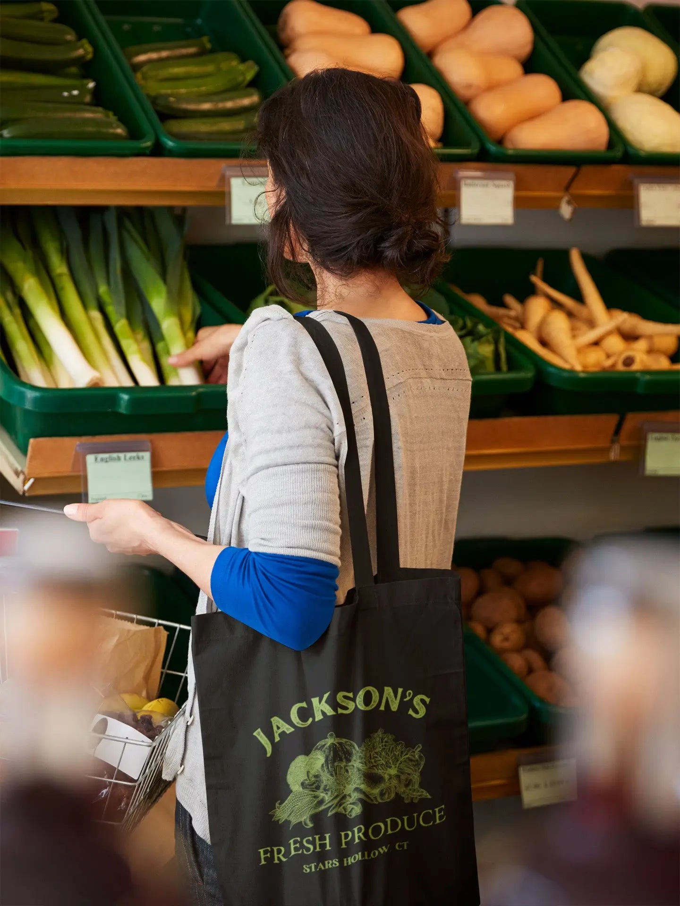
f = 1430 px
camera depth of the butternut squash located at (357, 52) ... 2.7 meters
